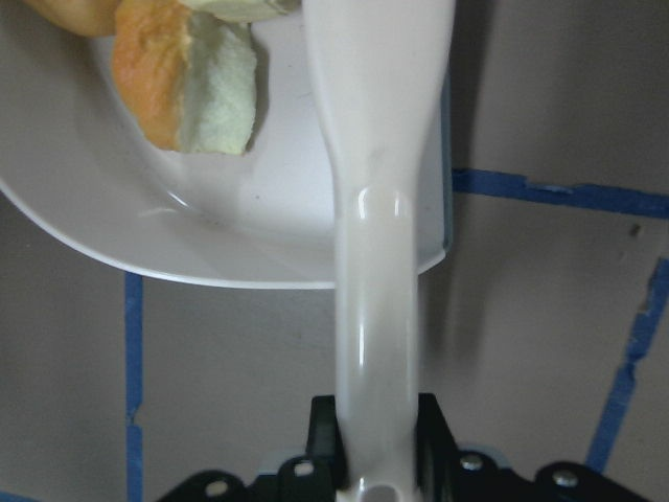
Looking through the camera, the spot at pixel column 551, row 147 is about 20.8cm away.
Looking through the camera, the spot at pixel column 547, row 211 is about 21.6cm away.
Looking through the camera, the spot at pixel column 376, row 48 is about 12.9cm away.
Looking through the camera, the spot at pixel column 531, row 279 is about 22.7cm away.
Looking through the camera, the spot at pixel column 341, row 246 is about 13.9cm away.
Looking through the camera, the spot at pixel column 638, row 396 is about 23.8cm away.
